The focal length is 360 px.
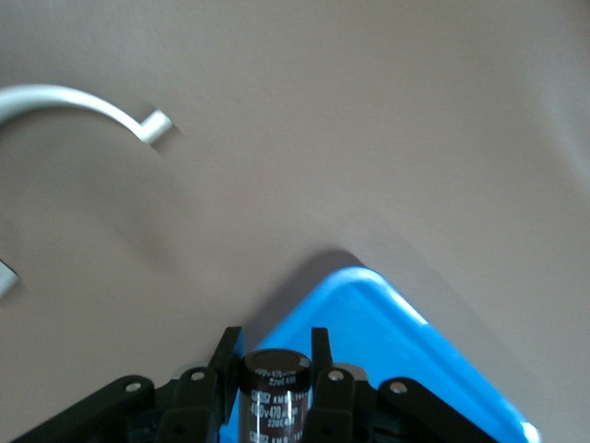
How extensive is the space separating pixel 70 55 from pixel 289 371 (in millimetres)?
275

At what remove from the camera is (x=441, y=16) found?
306 mm

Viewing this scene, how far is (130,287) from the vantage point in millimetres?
302

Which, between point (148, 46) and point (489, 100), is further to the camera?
point (489, 100)

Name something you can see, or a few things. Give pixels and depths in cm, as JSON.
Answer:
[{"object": "tray", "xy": [407, 341], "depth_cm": 36.2}]

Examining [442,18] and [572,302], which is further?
[572,302]

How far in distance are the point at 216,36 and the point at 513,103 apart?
0.276 meters

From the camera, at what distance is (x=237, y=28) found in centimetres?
27.8

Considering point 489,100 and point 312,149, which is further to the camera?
point 489,100

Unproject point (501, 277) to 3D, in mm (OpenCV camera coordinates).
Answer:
(212, 54, 371)

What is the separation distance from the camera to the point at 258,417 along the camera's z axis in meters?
0.128

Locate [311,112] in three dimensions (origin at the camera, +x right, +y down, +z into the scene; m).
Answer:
(0.011, -0.096, 0.301)

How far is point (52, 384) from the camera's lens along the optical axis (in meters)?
0.305

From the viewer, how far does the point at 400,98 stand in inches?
12.34

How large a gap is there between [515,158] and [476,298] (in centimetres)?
14.6

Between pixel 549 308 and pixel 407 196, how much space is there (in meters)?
0.221

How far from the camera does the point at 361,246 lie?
33.4cm

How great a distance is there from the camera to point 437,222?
34.4cm
